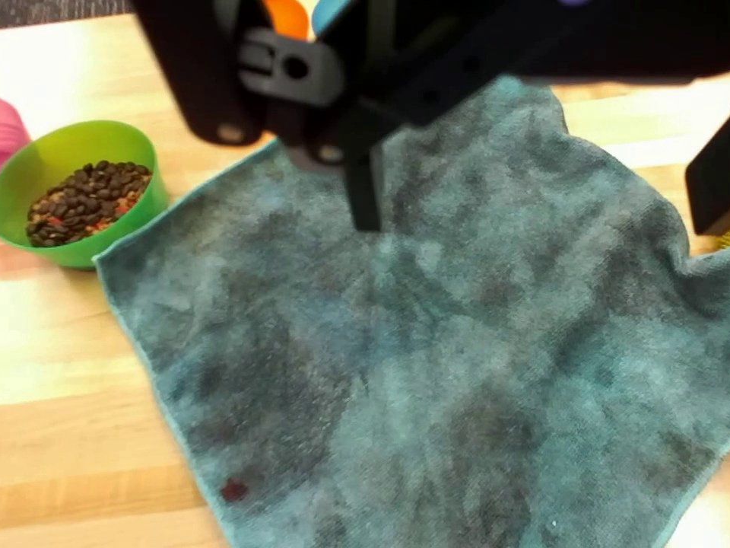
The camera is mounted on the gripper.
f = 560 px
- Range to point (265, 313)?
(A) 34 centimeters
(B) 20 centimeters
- A
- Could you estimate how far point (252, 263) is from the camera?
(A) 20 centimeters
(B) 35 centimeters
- B
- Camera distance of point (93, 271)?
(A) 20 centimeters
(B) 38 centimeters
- B
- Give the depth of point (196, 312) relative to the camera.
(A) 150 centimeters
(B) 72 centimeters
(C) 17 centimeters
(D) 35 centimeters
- D
